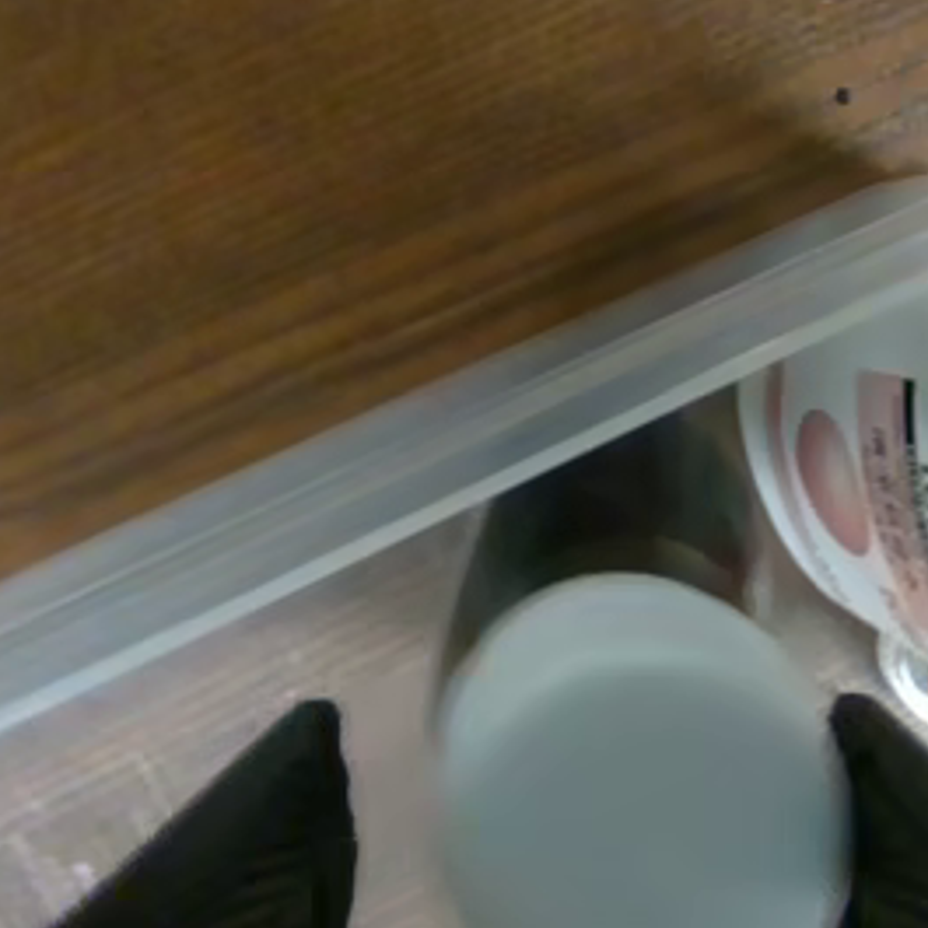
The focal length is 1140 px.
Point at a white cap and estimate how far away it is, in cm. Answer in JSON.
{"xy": [642, 824], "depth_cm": 8.1}
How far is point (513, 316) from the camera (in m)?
0.19
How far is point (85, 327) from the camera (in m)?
0.18
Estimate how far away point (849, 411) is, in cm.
14.7
